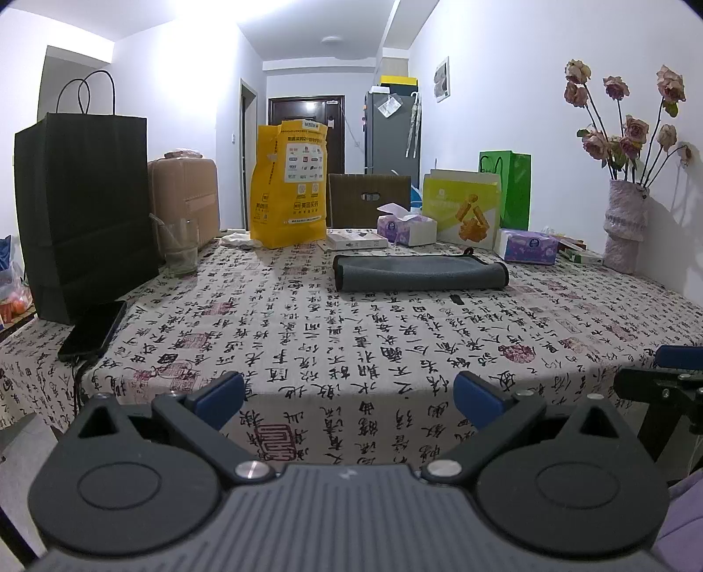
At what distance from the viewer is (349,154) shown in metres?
4.821

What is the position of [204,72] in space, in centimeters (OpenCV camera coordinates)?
(-140.0, -212.2, 240.3)

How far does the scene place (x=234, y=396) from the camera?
11.5cm

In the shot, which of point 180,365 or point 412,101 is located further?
point 412,101

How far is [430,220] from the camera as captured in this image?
824 millimetres

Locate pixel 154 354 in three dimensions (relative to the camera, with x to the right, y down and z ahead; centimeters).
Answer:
(-22.7, 7.1, 32.8)

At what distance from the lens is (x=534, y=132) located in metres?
1.176

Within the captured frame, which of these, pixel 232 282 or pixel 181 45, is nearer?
pixel 232 282

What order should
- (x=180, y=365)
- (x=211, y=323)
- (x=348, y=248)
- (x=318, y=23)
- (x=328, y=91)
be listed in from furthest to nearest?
(x=328, y=91)
(x=318, y=23)
(x=348, y=248)
(x=211, y=323)
(x=180, y=365)

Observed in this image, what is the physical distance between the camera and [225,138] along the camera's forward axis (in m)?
2.940

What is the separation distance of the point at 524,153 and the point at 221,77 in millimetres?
2904

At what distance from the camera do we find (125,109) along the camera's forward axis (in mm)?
2379

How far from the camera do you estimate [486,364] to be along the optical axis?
12.50 inches

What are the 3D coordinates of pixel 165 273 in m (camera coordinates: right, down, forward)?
(-0.379, -0.042, 0.601)

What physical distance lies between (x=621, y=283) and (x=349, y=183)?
1257mm

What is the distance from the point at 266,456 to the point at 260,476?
0.272 metres

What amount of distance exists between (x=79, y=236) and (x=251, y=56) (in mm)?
4391

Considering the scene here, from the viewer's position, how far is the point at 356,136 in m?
4.694

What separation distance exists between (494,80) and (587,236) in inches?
43.96

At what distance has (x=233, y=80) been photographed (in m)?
2.942

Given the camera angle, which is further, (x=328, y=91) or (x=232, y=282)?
(x=328, y=91)

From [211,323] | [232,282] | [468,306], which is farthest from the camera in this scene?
[232,282]

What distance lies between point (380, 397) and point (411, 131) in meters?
3.460
